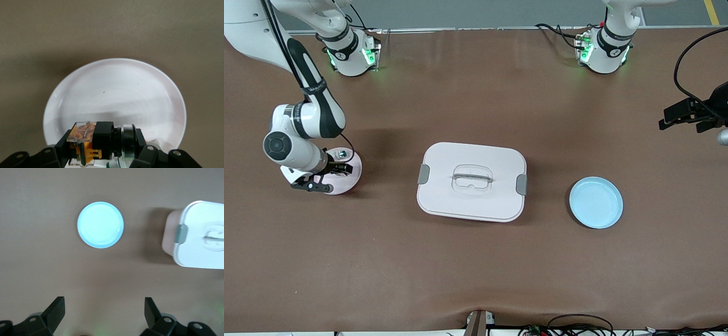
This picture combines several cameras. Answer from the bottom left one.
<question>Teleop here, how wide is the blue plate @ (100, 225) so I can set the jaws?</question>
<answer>Roughly 7.5 inches</answer>
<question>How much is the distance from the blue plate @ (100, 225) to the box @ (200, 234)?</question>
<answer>Roughly 14.8 inches</answer>
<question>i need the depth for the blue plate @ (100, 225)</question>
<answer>Roughly 22.2 inches</answer>
